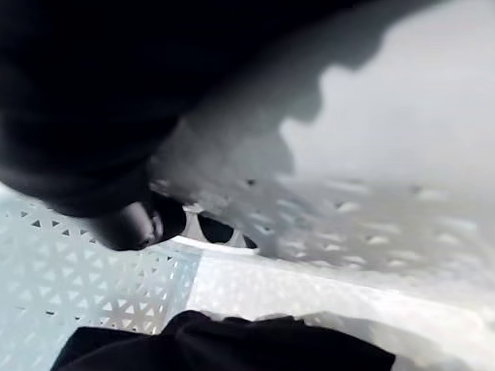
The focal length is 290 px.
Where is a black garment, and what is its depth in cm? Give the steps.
Pixel: (233, 364)
Edge pixels: (56, 361), (393, 361)
Apparent span = 393 - 56 = 337 px
Real span ≈ 19.4 cm
Distance = focal length · real span / apparent span = 290 · 19.4 / 337 = 16.7 cm
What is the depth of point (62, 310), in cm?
22.6
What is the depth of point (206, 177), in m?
0.103
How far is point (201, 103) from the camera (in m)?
0.073
